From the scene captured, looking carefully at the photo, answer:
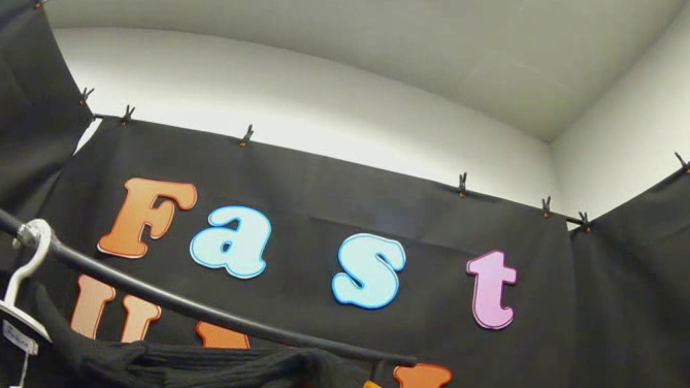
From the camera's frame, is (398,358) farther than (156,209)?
No

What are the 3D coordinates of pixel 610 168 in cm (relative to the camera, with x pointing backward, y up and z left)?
(-148.8, 20.1, -156.3)

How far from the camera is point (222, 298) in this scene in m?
0.770

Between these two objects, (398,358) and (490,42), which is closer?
(398,358)

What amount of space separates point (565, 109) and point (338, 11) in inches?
68.59

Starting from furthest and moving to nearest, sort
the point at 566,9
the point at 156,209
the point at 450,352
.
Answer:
the point at 566,9 > the point at 156,209 > the point at 450,352

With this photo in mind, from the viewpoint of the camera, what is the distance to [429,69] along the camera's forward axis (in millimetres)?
2106

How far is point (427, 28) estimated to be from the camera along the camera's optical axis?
1.840 m

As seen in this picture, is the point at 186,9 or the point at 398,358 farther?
the point at 186,9

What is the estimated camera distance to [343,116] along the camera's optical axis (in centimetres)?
182.3

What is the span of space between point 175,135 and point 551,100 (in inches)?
90.57

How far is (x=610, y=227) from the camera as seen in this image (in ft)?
2.810

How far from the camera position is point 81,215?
0.885m

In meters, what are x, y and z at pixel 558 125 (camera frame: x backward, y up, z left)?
(-2.062, 0.606, -1.597)

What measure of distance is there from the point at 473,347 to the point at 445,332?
0.094 metres

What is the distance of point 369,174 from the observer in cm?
104.5

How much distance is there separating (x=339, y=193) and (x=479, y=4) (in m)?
1.654

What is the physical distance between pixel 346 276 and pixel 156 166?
769mm

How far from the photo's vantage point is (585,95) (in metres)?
1.766

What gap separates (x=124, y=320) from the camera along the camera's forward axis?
719 millimetres

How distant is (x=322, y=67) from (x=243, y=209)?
1527 millimetres

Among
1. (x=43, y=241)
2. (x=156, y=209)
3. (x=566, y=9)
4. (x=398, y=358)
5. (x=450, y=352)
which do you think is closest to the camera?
(x=43, y=241)

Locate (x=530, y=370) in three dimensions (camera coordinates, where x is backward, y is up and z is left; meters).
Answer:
(-0.674, -0.530, -0.516)
